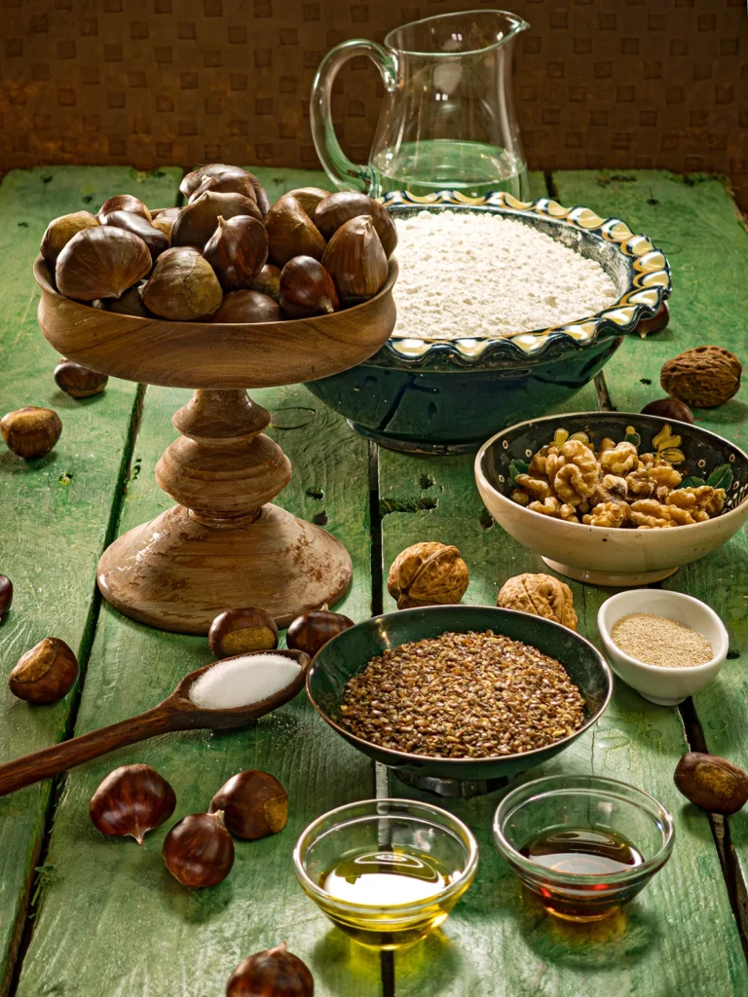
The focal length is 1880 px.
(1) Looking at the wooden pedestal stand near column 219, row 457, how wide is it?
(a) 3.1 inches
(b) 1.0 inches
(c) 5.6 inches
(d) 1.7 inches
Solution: (c)
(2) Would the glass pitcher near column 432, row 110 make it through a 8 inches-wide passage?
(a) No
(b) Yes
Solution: (b)
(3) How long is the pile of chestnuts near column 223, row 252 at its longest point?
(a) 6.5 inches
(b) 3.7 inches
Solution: (a)
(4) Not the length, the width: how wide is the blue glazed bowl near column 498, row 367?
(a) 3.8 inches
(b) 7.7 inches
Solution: (b)
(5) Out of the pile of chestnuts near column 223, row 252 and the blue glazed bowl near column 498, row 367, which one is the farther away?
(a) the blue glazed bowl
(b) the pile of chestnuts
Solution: (a)
